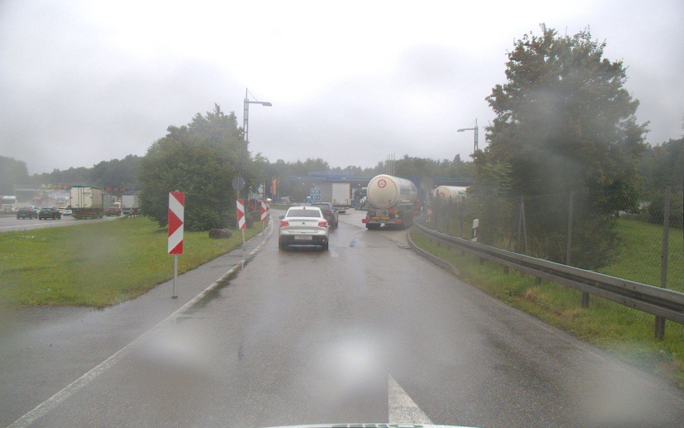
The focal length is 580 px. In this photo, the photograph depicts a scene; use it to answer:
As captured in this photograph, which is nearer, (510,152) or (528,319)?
(528,319)

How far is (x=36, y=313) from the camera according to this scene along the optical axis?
8.16 meters

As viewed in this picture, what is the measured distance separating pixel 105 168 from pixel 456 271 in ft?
28.6

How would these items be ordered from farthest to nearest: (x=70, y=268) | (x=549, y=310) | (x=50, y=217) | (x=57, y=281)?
(x=50, y=217), (x=70, y=268), (x=57, y=281), (x=549, y=310)

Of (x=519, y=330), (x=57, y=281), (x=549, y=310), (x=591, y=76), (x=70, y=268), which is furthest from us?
(x=591, y=76)

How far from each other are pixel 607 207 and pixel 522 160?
3990mm

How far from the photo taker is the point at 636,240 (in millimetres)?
70277

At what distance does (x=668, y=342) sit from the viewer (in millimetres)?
6410

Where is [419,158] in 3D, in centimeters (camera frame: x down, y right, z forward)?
(-303, 435, 3501)

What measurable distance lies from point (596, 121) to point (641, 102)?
4.01 meters

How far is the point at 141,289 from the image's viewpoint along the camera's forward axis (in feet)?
32.0

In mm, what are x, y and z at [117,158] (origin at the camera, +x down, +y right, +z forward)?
(-802, -3720, 9308)

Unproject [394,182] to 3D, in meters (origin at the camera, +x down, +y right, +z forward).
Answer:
(-1.61, 2.87, 35.00)

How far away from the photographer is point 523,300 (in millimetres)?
10228

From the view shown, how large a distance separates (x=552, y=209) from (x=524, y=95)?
4.88 meters

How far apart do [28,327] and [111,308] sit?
1887 millimetres

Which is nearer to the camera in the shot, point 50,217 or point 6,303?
point 6,303

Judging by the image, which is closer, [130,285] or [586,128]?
[130,285]

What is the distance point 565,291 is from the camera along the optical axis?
33.1 feet

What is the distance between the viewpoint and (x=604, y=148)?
920 inches

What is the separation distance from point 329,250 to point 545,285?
9537 millimetres

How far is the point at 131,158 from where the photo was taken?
369 inches

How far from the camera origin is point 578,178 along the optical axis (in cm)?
2355
